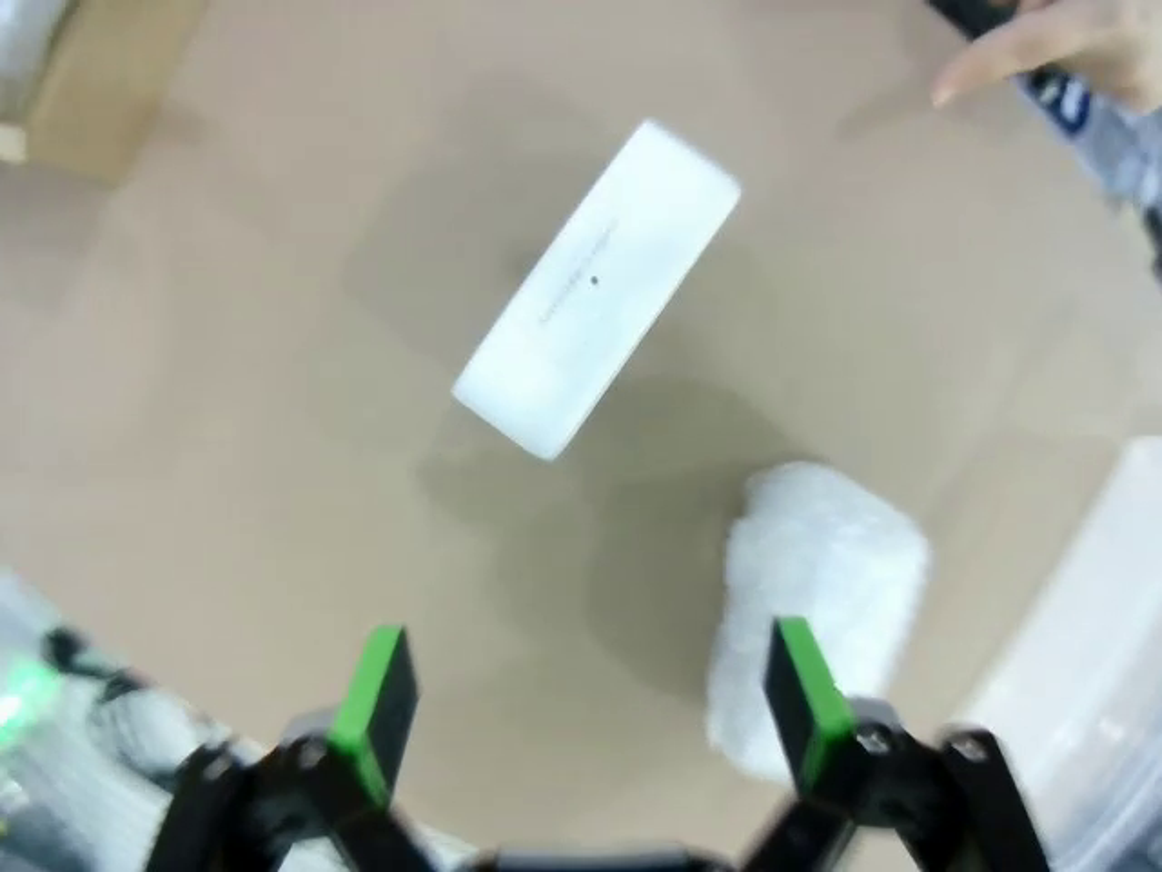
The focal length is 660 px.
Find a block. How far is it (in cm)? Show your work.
Pixel: (596, 287)
Edges: (498, 430), (696, 149)
Apparent size = √((696 − 498)² + (430 − 149)²) = 344 px
Physical size ≈ 13.3 cm
Distance = focal length × physical size / apparent size = 660 × 13.3 / 344 = 25.5 cm
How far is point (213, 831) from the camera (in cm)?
7.5
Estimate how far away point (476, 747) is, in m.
0.35
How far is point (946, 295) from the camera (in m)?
0.33
